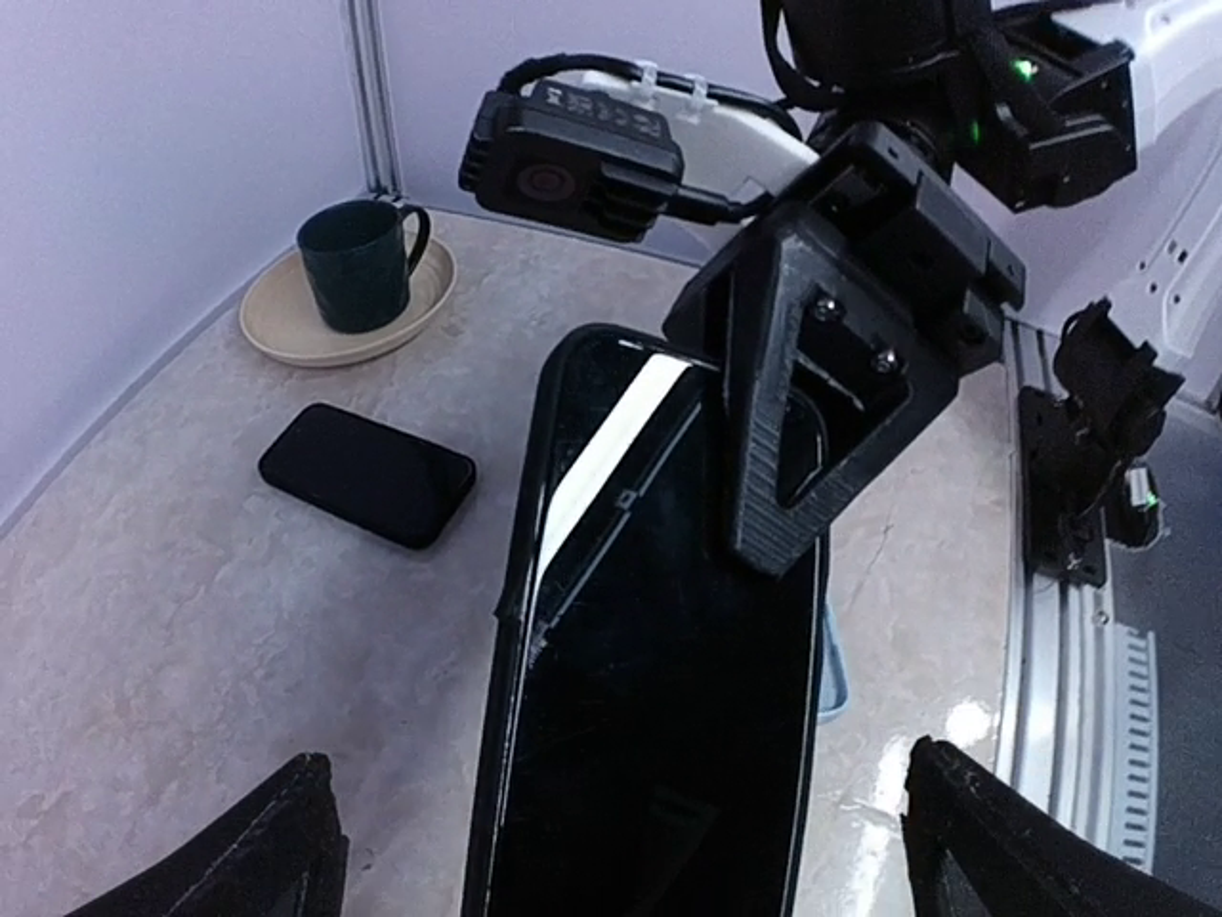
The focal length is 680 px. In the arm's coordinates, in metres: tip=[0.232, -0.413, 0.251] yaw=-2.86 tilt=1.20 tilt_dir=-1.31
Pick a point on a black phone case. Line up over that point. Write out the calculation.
Black phone case: at (527, 520)
Spot straight below the gripper: (615, 831)
Error right in the picture: about -0.017 m
Error up in the picture: about 0.055 m
Picture right, in the arm's axes = (cos(yaw), sin(yaw)) = (cos(-2.86), sin(-2.86)) = (-0.961, -0.278)
Picture up, in the arm's axes = (-sin(yaw), cos(yaw)) = (0.278, -0.961)
Move = error right * picture right + error up * picture up = -0.017 * (-0.961, -0.278) + 0.055 * (0.278, -0.961) = (0.032, -0.048) m
Goal = tip + move = (0.232, -0.413) + (0.032, -0.048) = (0.264, -0.461) m
Distance to move = sqrt(0.032^2 + (-0.048)^2) = 0.058 m
Already lined up (within 0.02 m)? 0.058 >= 0.02, so no
